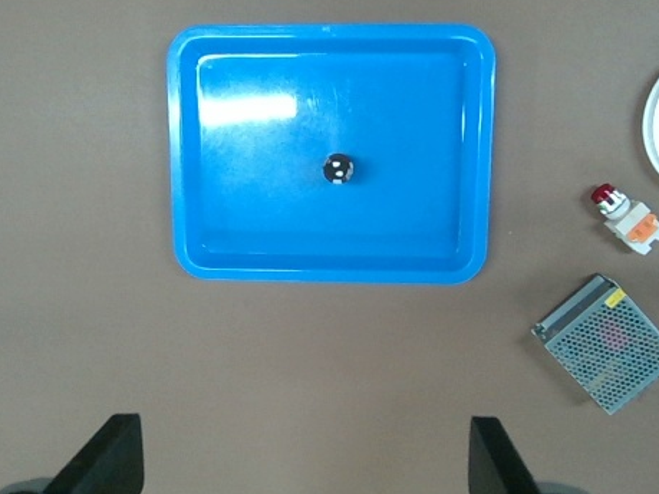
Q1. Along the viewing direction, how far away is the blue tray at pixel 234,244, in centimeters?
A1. approx. 62.5 centimeters

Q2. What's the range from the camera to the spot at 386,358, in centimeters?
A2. approx. 63.8 centimeters

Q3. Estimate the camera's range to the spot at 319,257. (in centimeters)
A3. approx. 61.4 centimeters

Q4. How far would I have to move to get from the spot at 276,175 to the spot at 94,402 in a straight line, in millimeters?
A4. approx. 351 millimeters

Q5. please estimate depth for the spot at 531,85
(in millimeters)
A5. approx. 575 millimeters

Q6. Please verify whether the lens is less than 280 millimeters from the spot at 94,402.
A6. nope

